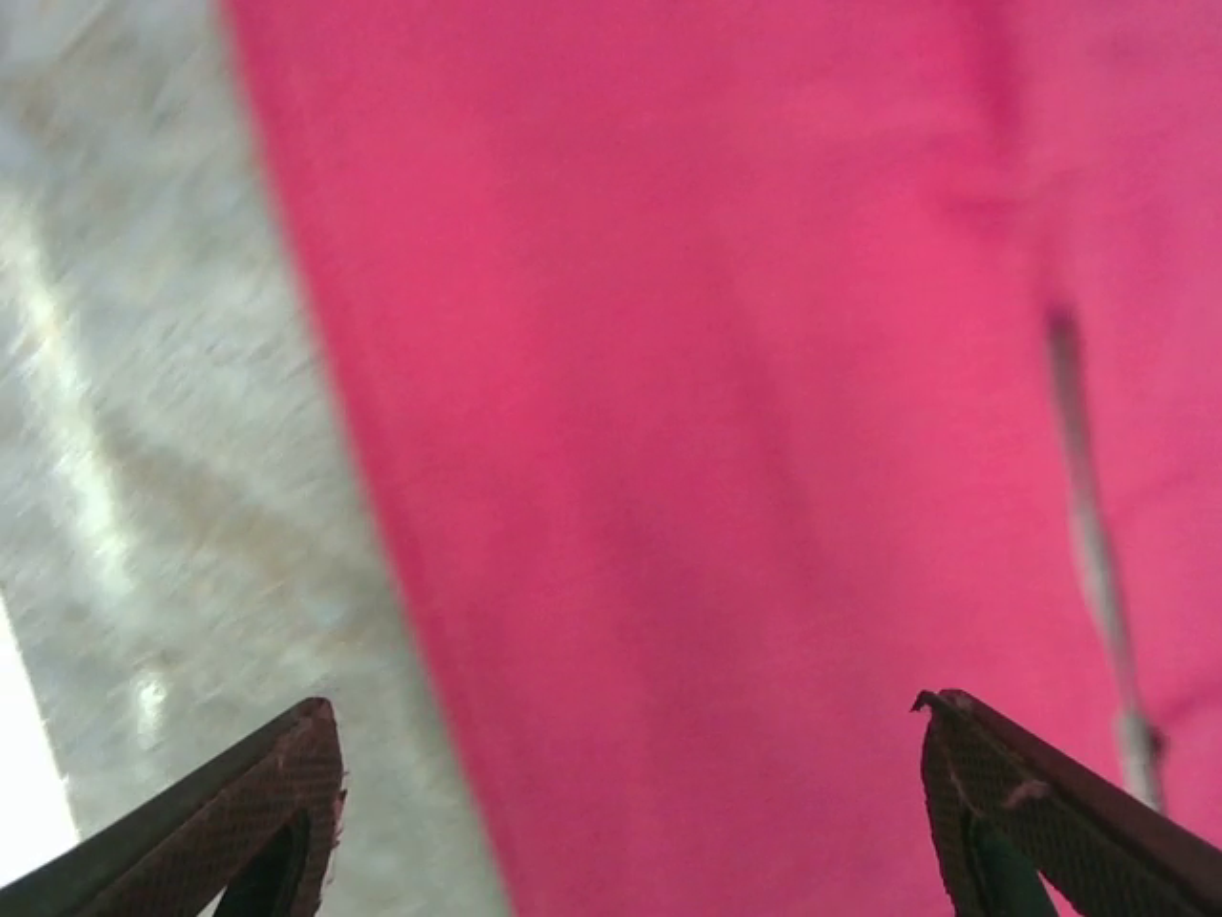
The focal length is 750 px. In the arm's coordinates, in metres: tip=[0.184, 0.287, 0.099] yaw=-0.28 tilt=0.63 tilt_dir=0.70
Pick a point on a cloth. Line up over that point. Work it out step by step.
Cloth: pixel (726, 381)
Where the gripper would land: (484, 627)
Error right in the picture ≈ 0.066 m
Error up in the picture ≈ 0.064 m
Picture right, in the arm's axes = (cos(yaw), sin(yaw)) = (cos(-0.28), sin(-0.28)) = (0.961, -0.276)
Picture up, in the arm's axes = (-sin(yaw), cos(yaw)) = (0.276, 0.961)
Move = error right * picture right + error up * picture up = 0.066 * (0.961, -0.276) + 0.064 * (0.276, 0.961) = (0.081, 0.043) m
Target = tip + move = (0.184, 0.287) + (0.081, 0.043) = (0.265, 0.330) m
Length of the move = sqrt(0.081^2 + 0.043^2) = 0.092 m
Already lined up (within 0.02 m)? 0.092 >= 0.02, so no
